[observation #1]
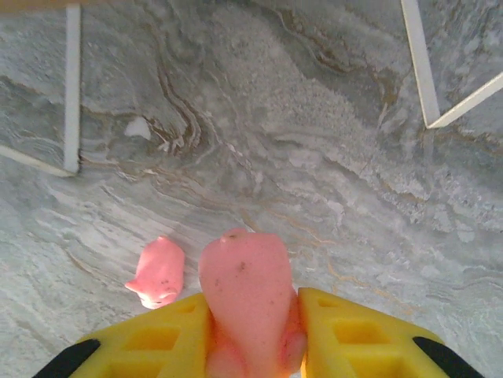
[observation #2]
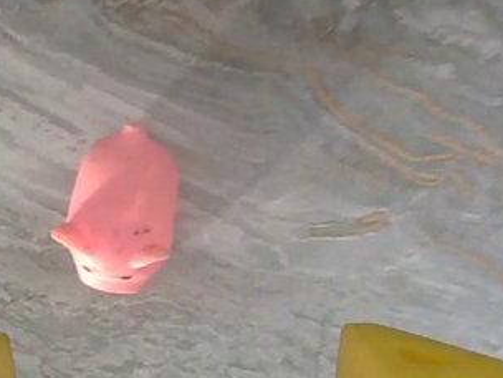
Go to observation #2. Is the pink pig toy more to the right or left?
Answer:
Left.
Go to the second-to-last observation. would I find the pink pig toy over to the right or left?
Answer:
Left.
